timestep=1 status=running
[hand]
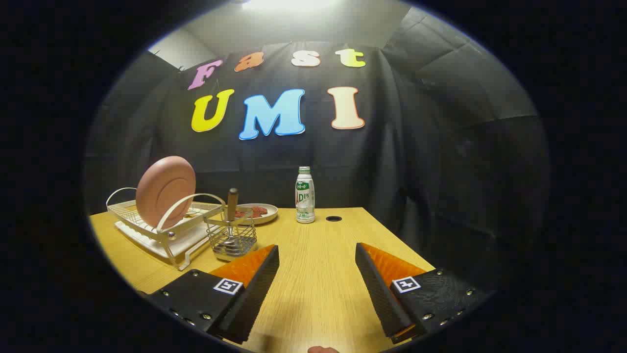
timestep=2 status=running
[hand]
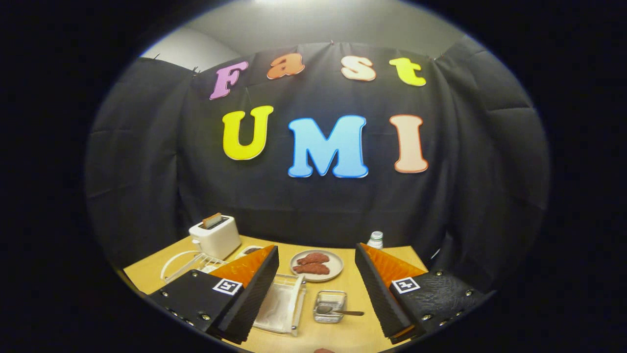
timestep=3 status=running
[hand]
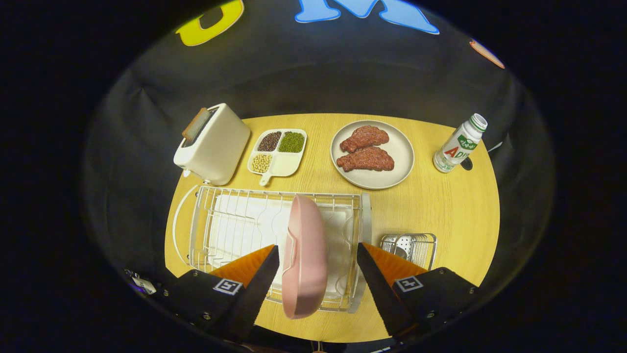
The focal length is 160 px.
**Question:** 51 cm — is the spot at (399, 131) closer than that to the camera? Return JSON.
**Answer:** {"answer": true}

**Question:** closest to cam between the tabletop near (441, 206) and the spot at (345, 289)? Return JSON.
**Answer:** {"answer": "spot at (345, 289)"}

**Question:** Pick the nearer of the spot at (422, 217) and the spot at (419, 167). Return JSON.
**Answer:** {"answer": "spot at (422, 217)"}

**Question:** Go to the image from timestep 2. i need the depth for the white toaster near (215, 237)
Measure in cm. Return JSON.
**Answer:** {"answer_cm": 48.8}

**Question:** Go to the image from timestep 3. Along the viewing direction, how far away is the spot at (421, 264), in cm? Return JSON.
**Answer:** {"answer_cm": 23.6}

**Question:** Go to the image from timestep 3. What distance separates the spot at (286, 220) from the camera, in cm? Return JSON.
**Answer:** {"answer_cm": 33.4}

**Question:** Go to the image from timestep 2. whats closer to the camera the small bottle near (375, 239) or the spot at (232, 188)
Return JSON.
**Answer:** {"answer": "small bottle near (375, 239)"}

